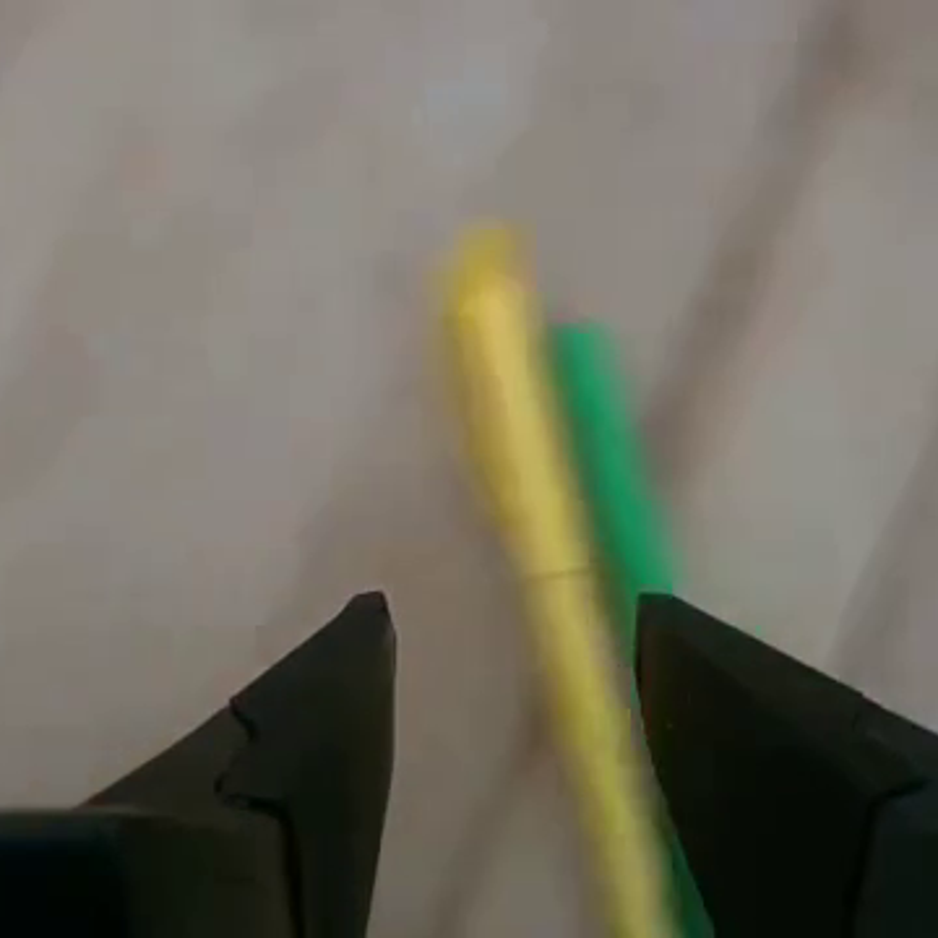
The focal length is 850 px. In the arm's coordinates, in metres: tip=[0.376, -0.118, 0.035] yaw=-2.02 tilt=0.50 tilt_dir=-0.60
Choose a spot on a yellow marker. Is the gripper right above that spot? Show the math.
Yellow marker: at (532, 522)
Going straight down, the gripper lands at: (473, 620)
Offset right in the image ≈ 0.009 m
Offset up in the image ≈ 0.016 m
Image right, in the arm's axes = (cos(yaw), sin(yaw)) = (cos(-2.02), sin(-2.02)) = (-0.434, -0.901)
Image up, in the arm's axes = (-sin(yaw), cos(yaw)) = (0.901, -0.434)
Move = offset right * image right + offset up * image up = 0.009 * (-0.434, -0.901) + 0.016 * (0.901, -0.434) = (0.011, -0.015) m
New position = tip + move = (0.376, -0.118) + (0.011, -0.015) = (0.387, -0.133) m
Length of the move = sqrt(0.011^2 + (-0.015)^2) = 0.019 m
Lined up (within 0.02 m)? 0.019 < 0.02, so yes
